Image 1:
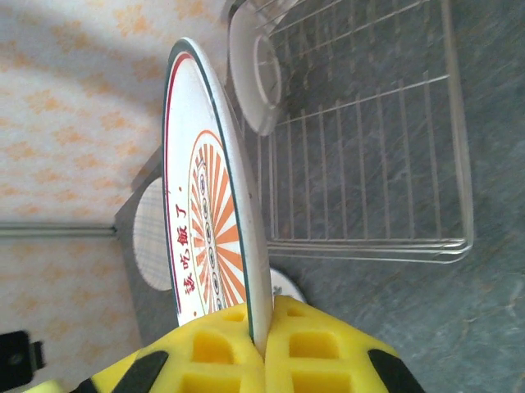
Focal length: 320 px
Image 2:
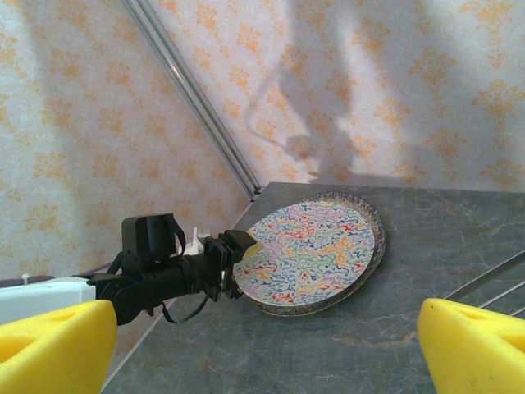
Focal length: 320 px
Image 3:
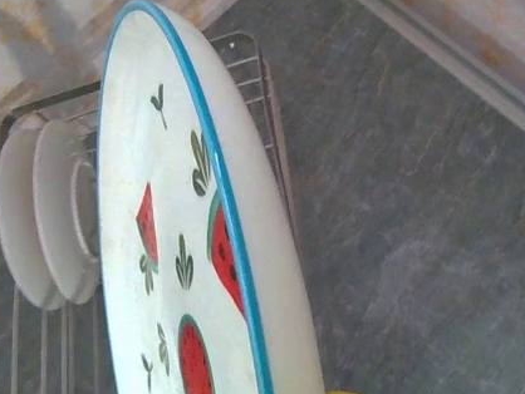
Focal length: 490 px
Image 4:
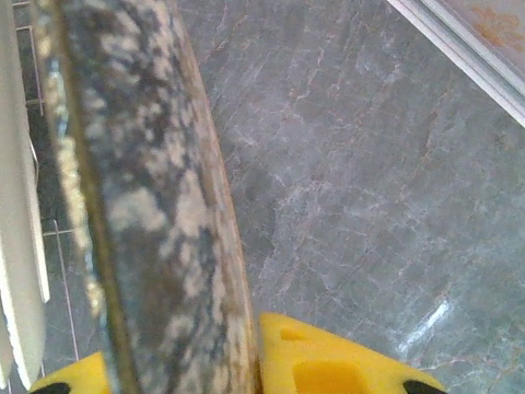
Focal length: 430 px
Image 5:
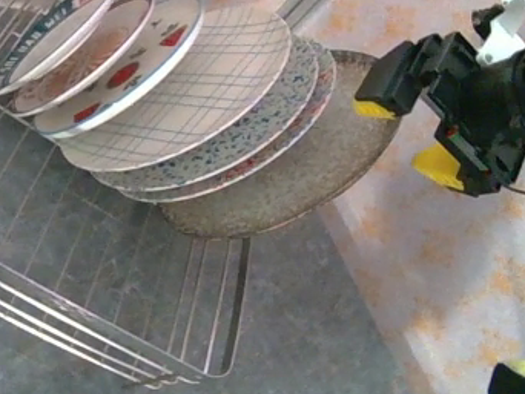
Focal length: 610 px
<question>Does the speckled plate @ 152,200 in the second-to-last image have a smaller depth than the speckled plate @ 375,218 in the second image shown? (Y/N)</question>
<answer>Y</answer>
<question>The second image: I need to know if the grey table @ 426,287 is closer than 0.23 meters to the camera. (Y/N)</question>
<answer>N</answer>
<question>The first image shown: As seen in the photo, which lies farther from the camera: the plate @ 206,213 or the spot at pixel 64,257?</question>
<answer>spot at pixel 64,257</answer>
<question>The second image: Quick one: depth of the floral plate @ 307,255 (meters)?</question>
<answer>0.552</answer>
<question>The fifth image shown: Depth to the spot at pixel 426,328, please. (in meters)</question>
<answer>0.855</answer>
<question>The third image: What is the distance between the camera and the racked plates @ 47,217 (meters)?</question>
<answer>0.406</answer>
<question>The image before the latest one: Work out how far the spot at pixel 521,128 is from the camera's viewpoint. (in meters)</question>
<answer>0.372</answer>
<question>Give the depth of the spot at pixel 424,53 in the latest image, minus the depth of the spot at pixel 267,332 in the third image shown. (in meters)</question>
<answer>0.384</answer>
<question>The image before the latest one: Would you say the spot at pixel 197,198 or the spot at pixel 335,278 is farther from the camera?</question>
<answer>spot at pixel 335,278</answer>
